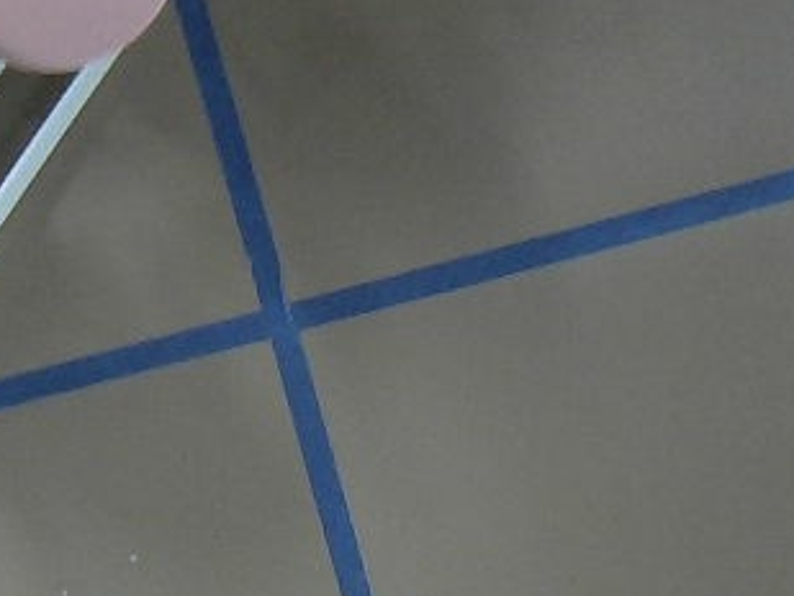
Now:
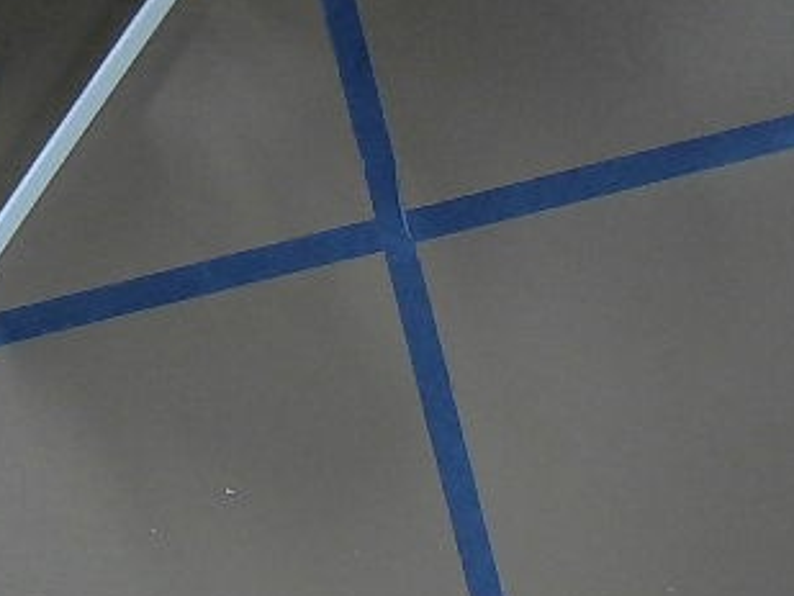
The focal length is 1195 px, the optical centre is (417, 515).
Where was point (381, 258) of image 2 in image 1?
[268, 345]
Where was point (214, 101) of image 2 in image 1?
[112, 205]
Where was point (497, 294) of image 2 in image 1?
[373, 377]
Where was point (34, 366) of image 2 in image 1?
out of view
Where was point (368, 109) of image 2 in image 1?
[253, 211]
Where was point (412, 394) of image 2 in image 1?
[298, 468]
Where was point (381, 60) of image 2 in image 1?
[264, 166]
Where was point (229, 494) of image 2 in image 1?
[133, 562]
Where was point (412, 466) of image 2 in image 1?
[299, 534]
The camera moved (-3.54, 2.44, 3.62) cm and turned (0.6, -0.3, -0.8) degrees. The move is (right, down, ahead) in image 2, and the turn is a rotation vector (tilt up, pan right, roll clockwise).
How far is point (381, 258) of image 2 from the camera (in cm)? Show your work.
Match in image 1: (268, 345)
Lens distortion: small
With the camera's turn undone = (268, 345) rotated by (-0.6, 0.3, 0.8) degrees = (277, 356)
Disparity in x = 277 - 381 = -104 px
Pixels from centre = 277 - 417 = -140 px
Depth = (focal length · move right - pixels from centre · move ahead) / disparity = (1195 · (-3.54) - (-140) · 3.62) / (-104) = (-4230.3 - (-506.8)) / (-104) = -3723.5 / (-104) = 35.8 cm
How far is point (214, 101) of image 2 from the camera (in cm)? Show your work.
Match in image 1: (112, 205)
Lens distortion: small
With the camera's turn undone = (112, 205) rotated by (-0.6, 0.3, 0.8) degrees = (124, 215)
Disparity in y = 215 - 101 = 114 px
Pixels from centre = 215 - 515 = -300 px
Depth = (focal length · move down - pixels from centre · move ahead) / disparity = (1195 · 2.44 - (-300) · 3.62) / 114 = (2915.8 - (-1086)) / 114 = 4001.8 / 114 = 35.1 cm
